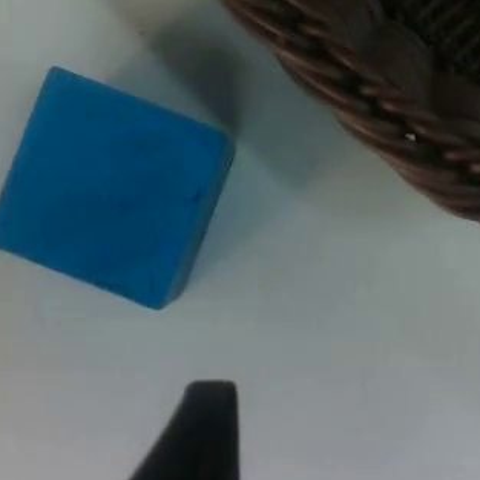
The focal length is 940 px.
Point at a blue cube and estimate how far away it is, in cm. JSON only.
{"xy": [109, 186], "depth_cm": 23.8}
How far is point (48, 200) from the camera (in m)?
0.24
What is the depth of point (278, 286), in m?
0.28
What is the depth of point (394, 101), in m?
0.21
